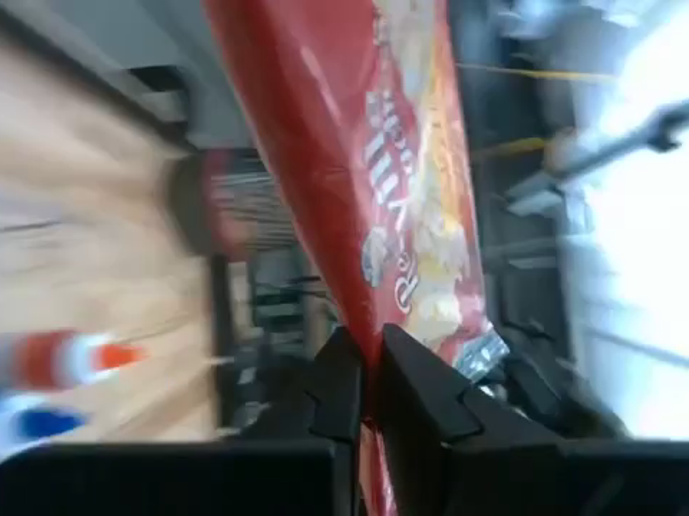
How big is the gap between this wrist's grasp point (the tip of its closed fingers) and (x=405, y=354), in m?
0.02

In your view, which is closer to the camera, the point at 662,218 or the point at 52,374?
the point at 52,374

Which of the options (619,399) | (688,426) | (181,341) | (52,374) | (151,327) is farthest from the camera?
(619,399)

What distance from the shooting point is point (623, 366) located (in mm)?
4136

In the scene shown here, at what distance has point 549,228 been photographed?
14.870 feet

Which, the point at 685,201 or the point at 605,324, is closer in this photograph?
the point at 685,201

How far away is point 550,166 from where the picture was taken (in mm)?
4426

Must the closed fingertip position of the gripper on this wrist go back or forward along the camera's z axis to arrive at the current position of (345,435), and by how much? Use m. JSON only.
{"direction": "back", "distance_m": 0.050}

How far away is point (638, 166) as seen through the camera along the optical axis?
3.63 m

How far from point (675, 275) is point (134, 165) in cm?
405.4

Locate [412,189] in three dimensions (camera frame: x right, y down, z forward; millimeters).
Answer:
(18, -18, 126)

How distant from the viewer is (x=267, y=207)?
603 millimetres

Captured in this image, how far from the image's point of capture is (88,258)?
411 mm

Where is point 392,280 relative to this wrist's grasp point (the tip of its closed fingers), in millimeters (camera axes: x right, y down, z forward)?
(5, -15, 5)

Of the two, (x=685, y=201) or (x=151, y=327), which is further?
(x=685, y=201)

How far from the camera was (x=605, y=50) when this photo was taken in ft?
12.11

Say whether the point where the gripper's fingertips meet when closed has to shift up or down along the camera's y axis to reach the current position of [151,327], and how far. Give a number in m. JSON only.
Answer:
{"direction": "down", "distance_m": 0.058}

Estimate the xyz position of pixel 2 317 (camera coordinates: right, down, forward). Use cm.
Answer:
(-23.7, 4.1, 31.1)

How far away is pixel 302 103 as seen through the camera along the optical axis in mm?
83

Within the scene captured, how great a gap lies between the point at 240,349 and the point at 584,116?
4.19 meters

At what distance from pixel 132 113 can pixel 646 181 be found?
4.00 meters

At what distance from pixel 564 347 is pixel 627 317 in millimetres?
705

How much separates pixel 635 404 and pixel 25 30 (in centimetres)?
481.3

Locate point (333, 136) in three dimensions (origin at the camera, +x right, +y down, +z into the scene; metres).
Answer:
(-0.002, -0.023, 0.087)

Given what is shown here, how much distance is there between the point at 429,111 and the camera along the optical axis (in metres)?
0.14

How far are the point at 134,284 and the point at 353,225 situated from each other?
456 millimetres

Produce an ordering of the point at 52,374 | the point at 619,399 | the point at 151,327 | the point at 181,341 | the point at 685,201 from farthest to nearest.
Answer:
the point at 619,399, the point at 685,201, the point at 181,341, the point at 151,327, the point at 52,374
